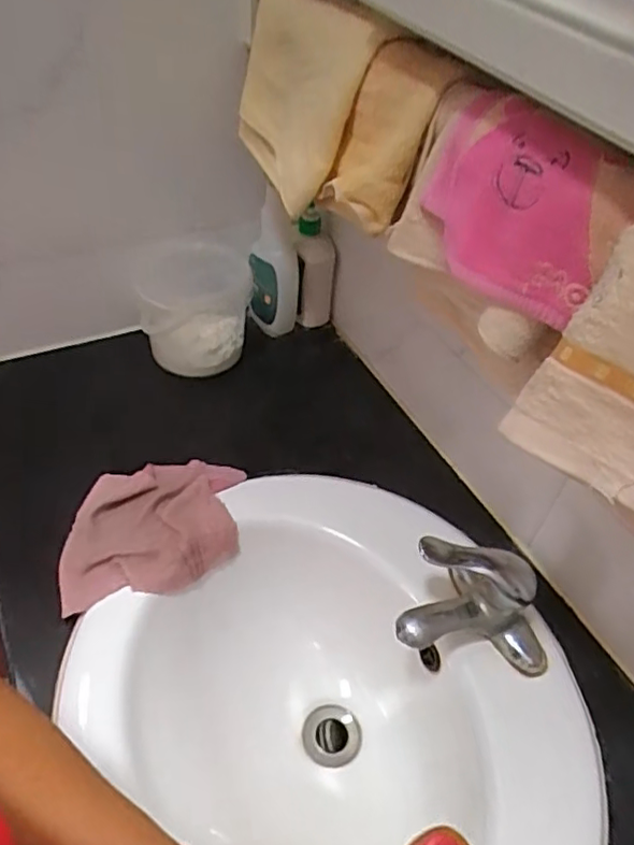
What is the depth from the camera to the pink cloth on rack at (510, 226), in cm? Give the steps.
Opposite edges: (423, 194), (592, 282)
True span parallel to the image plane ≈ 12.6 cm
Span in the image = sqrt((592 - 423)^2 + (282 - 194)^2) = 191 px
Focal length ≈ 650 px
Distance = focal length * true span / span in the image = 650 * 12.6 / 191 = 42.9 cm
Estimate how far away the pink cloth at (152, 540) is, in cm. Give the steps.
Opposite edges: (58, 566), (236, 523)
True span parallel to the image plane ≈ 19.3 cm
Span in the image = sqrt((236 - 58)^2 + (566 - 523)^2) = 183 px
Distance = focal length * true span / span in the image = 650 * 19.3 / 183 = 68.6 cm
